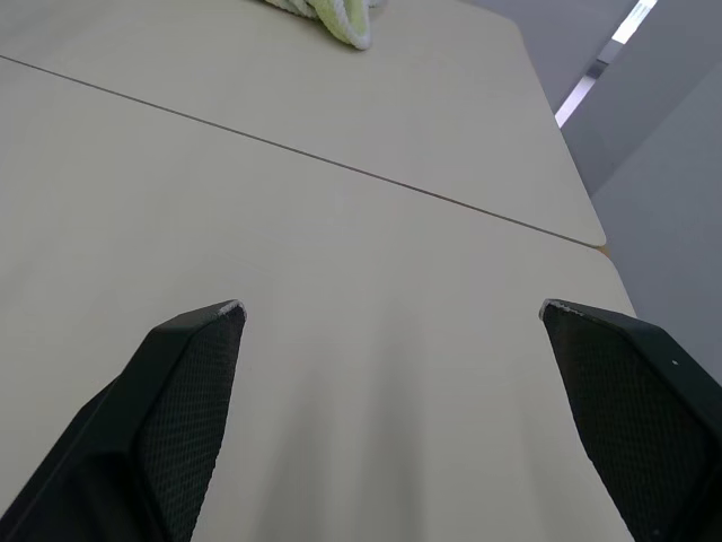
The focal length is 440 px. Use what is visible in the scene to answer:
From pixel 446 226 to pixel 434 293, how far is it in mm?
56

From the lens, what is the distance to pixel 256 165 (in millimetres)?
243

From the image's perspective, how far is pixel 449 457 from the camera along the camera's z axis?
166mm

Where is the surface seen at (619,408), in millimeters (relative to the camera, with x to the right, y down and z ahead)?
(43, 22, 73)

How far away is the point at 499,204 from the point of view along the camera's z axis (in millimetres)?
293

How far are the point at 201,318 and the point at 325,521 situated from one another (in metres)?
0.093

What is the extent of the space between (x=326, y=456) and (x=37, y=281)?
0.124 m

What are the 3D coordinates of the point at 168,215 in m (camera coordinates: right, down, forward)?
(-0.089, -0.028, 0.201)

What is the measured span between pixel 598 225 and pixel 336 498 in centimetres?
27.3

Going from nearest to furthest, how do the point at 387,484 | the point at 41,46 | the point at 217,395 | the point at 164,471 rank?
1. the point at 164,471
2. the point at 217,395
3. the point at 387,484
4. the point at 41,46

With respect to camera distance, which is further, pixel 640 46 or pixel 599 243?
pixel 640 46

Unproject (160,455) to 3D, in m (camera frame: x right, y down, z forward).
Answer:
(-0.028, 0.025, 0.060)

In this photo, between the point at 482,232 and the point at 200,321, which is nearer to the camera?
the point at 200,321

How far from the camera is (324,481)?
14.7 centimetres

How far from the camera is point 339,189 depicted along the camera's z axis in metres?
0.251

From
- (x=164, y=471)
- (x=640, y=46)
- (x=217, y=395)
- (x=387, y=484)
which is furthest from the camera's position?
(x=640, y=46)

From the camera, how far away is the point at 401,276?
0.727ft

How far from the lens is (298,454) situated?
150 mm

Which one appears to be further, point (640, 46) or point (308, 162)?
point (640, 46)

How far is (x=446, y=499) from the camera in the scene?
0.156 m

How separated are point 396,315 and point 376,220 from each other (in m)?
0.064

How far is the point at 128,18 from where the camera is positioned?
1.000ft
